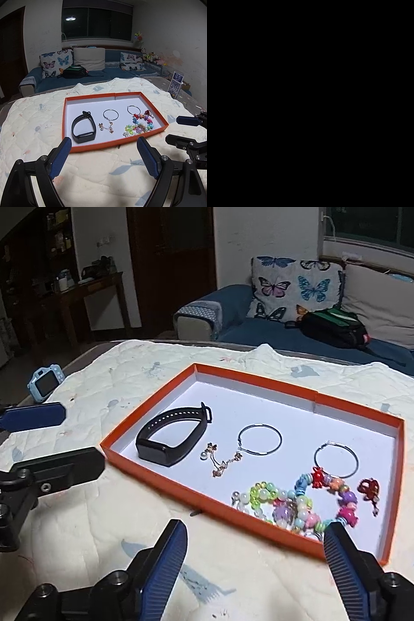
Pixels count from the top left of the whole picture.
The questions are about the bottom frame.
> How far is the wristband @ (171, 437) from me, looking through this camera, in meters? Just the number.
0.32
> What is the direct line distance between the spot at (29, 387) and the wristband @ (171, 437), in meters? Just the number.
0.37
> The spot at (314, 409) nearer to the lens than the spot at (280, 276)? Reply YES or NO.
YES
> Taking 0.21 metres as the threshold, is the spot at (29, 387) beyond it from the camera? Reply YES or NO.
YES
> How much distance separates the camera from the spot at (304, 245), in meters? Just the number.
1.62
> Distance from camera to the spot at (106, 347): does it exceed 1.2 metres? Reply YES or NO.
NO
